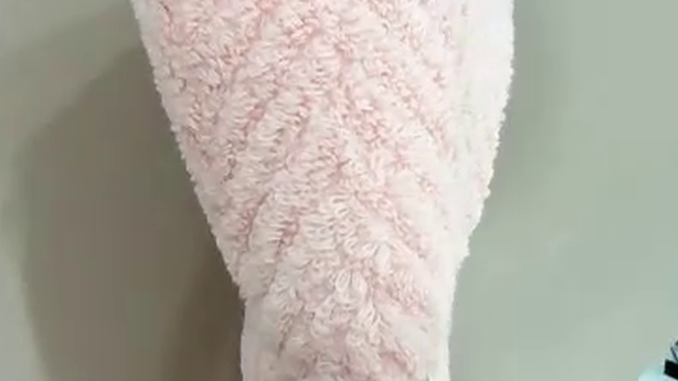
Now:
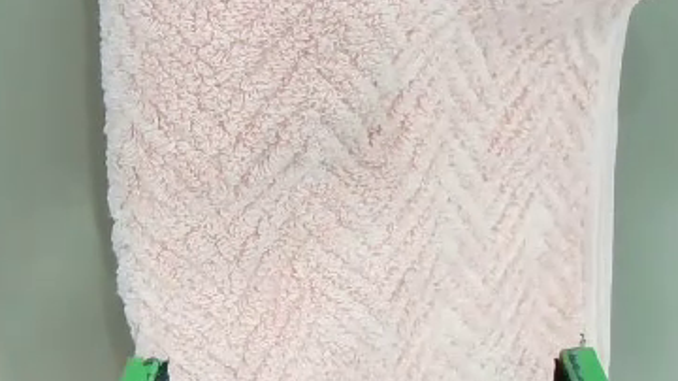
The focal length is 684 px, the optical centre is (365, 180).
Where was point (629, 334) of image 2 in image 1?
out of view
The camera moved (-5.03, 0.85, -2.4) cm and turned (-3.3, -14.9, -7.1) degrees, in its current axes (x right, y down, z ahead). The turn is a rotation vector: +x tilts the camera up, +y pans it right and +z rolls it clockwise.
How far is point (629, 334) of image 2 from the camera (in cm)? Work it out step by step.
Match in image 1: out of view, so can't triangulate
Depth by eye ≈ 38.1 cm
